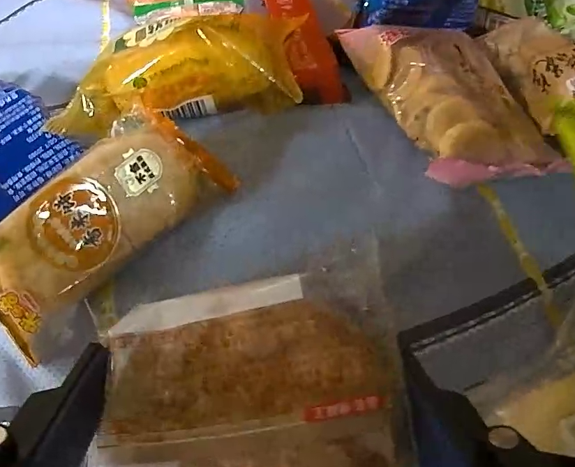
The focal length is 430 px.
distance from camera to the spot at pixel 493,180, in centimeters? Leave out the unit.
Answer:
17.1
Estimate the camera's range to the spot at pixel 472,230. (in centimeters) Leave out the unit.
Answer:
15.8
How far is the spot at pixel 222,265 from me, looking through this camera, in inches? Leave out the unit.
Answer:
5.8
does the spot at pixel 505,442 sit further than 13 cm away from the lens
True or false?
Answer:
false
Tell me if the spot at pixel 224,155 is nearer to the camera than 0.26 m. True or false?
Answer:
true
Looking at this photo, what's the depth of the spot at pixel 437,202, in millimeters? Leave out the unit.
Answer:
164
